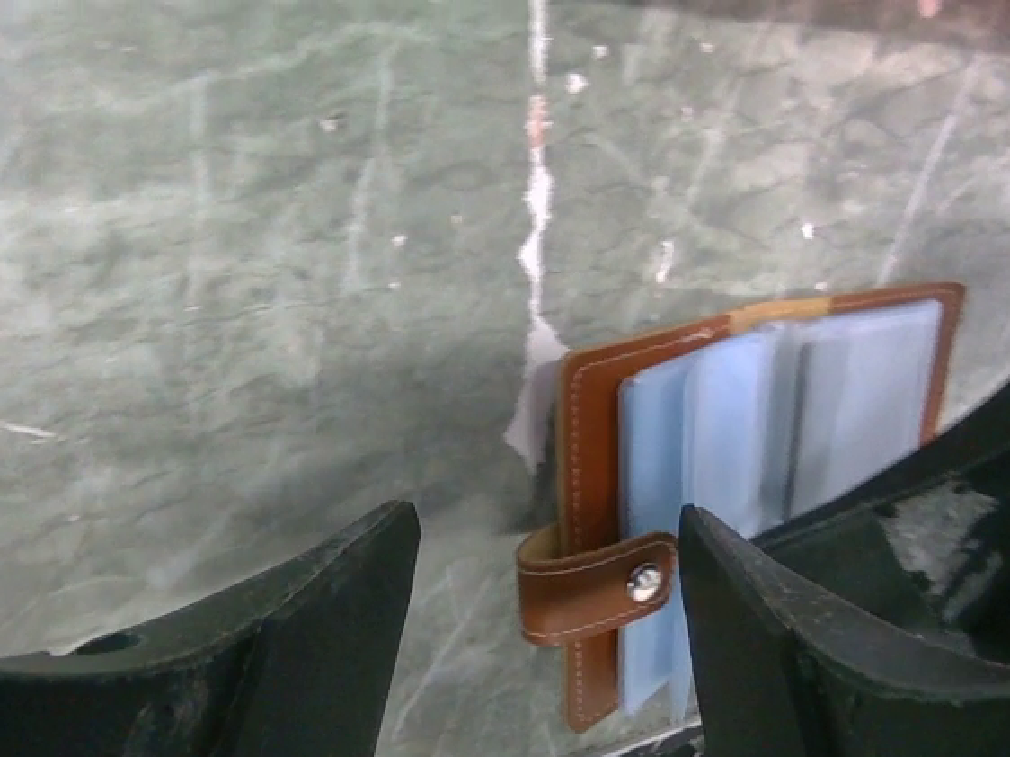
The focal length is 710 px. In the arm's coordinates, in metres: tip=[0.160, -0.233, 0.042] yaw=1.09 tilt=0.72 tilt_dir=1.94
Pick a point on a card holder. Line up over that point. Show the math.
Card holder: at (656, 436)
Where the gripper would land: (510, 469)
Error right in the picture ≈ 0.030 m
Error up in the picture ≈ 0.009 m
Picture right, in the arm's axes = (cos(yaw), sin(yaw)) = (cos(1.09), sin(1.09)) = (0.462, 0.887)
Picture up, in the arm's axes = (-sin(yaw), cos(yaw)) = (-0.887, 0.462)
Move = error right × picture right + error up × picture up = 0.030 × (0.462, 0.887) + 0.009 × (-0.887, 0.462) = (0.006, 0.031) m
New position = tip + move = (0.160, -0.233) + (0.006, 0.031) = (0.166, -0.202) m
Length of the move = √(0.006² + 0.031²) = 0.032 m
Lined up already (within 0.02 m)? 0.032 ≥ 0.02, so no
